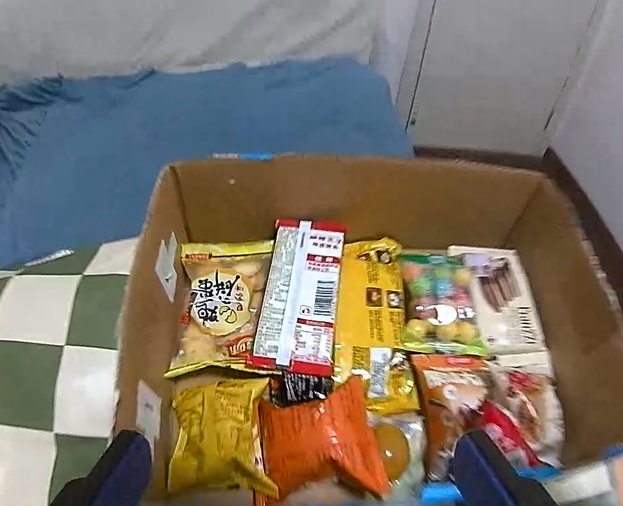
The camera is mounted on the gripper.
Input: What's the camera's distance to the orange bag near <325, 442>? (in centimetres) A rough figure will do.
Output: 25 centimetres
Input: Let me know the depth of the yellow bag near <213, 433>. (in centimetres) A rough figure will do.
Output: 26 centimetres
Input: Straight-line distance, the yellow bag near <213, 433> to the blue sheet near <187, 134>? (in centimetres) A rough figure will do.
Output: 102 centimetres
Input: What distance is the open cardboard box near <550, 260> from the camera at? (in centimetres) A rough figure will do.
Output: 35 centimetres
